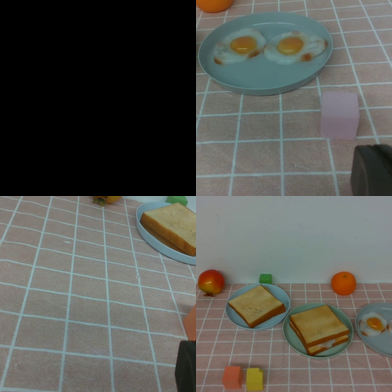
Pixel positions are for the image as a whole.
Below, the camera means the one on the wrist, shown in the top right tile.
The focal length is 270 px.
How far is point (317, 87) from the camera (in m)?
0.331
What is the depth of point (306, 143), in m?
0.275
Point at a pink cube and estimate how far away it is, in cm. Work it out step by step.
Position in the image: (339, 114)
Edges: (339, 139), (340, 91)
Size in the image = √((340 − 339)² + (139 − 91)²) = 48 px
Real size ≈ 4.7 cm
Distance = focal length × real size / size in the image = 270 × 4.7 / 48 = 26.4 cm
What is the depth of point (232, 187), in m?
0.248
